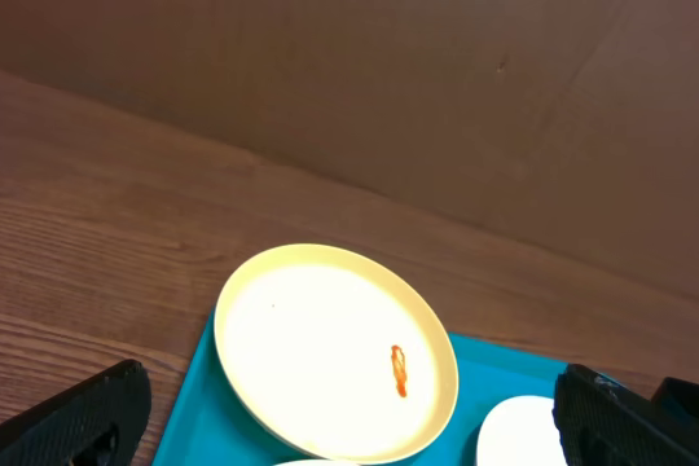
[INFO] remaining stroke from the jaw tips to the tray at column 214, row 435: 94 millimeters.
[INFO] lateral correction for the yellow plate at column 317, row 310: 28 millimeters to the left.
[INFO] camera depth of the yellow plate at column 317, row 310: 340 millimeters.
[INFO] the tray at column 214, row 435 left/right of gripper: Left.
